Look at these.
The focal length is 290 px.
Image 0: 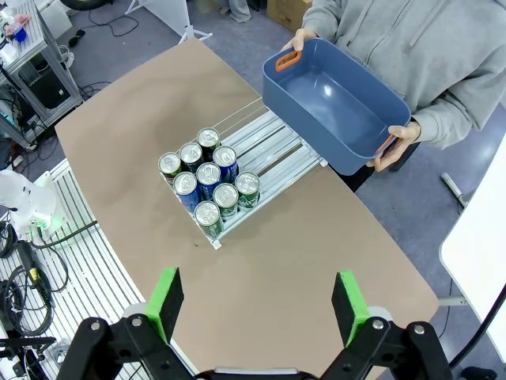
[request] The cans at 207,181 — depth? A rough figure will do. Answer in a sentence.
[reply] The distance between the lens and the cans at 207,181 is 58 cm.
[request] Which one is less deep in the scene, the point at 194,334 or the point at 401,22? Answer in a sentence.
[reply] When the point at 194,334 and the point at 401,22 are compared by distance to the camera, the closer is the point at 401,22.
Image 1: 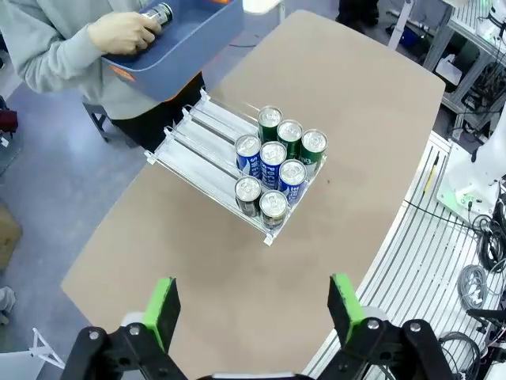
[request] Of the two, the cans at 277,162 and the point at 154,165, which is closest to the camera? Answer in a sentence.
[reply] In the depth comparison of the cans at 277,162 and the point at 154,165, the closer one is the cans at 277,162.
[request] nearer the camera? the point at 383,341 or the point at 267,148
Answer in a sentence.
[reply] The nearer to the camera, of the point at 383,341 and the point at 267,148, is the point at 383,341.
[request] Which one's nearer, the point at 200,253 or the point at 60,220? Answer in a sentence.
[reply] Of the point at 200,253 and the point at 60,220, the camera is closer to the point at 200,253.
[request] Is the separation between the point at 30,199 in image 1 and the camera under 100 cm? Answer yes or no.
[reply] no
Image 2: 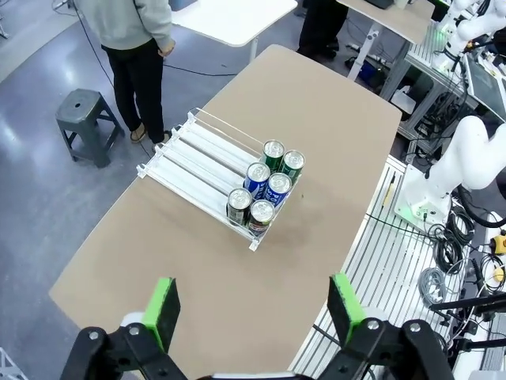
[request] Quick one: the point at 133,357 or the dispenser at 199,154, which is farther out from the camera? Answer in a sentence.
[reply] Between the dispenser at 199,154 and the point at 133,357, the one lying at greater depth is the dispenser at 199,154.
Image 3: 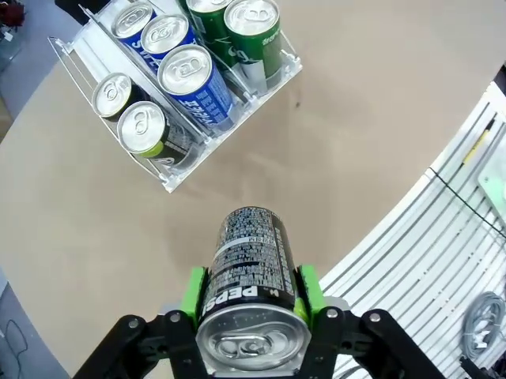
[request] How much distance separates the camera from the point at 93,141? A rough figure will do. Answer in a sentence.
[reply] The z-distance from the camera to the point at 93,141 is 40 cm.
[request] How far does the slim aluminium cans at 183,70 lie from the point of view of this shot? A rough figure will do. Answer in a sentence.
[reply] The slim aluminium cans at 183,70 sit 23 cm from the camera.
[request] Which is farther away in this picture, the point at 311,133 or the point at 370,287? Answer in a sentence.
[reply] Between the point at 311,133 and the point at 370,287, the more distant from the lens is the point at 370,287.
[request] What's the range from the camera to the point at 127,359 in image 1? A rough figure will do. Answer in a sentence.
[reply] Along the camera's viewing axis, the point at 127,359 in image 1 is 8 cm out.
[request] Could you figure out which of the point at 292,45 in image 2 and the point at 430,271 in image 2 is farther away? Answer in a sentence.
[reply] Out of the point at 292,45 in image 2 and the point at 430,271 in image 2, the one further from the camera is the point at 292,45 in image 2.
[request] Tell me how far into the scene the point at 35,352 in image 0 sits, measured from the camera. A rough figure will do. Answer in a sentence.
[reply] The camera is separated from the point at 35,352 in image 0 by 66 cm.
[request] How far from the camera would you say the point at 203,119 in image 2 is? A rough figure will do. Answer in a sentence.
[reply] By my estimate, the point at 203,119 in image 2 is 85 cm from the camera.
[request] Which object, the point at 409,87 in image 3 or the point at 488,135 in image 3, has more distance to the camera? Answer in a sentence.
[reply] Given the point at 409,87 in image 3 and the point at 488,135 in image 3, the farther one from the lens is the point at 488,135 in image 3.
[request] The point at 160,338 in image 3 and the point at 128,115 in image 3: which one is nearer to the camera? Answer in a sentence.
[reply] Of the point at 160,338 in image 3 and the point at 128,115 in image 3, the camera is closer to the point at 160,338 in image 3.
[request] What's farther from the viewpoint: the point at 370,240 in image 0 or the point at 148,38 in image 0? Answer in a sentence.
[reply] Between the point at 370,240 in image 0 and the point at 148,38 in image 0, the one lying at greater depth is the point at 148,38 in image 0.
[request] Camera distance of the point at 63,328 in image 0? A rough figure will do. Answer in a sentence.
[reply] The distance between the camera and the point at 63,328 in image 0 comes out to 71 cm.
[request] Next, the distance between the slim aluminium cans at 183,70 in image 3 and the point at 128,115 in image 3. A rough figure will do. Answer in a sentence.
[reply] The 3D distance between the slim aluminium cans at 183,70 in image 3 and the point at 128,115 in image 3 comes to 7 cm.
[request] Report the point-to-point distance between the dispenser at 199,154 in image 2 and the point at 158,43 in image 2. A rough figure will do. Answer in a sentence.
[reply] The distance of the dispenser at 199,154 in image 2 from the point at 158,43 in image 2 is about 66 cm.
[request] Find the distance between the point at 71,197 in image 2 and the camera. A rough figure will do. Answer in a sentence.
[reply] The point at 71,197 in image 2 has a depth from the camera of 158 cm.
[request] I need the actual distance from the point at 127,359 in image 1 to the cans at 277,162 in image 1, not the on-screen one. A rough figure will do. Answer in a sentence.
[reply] The actual distance between the point at 127,359 in image 1 and the cans at 277,162 in image 1 is close to 47 cm.
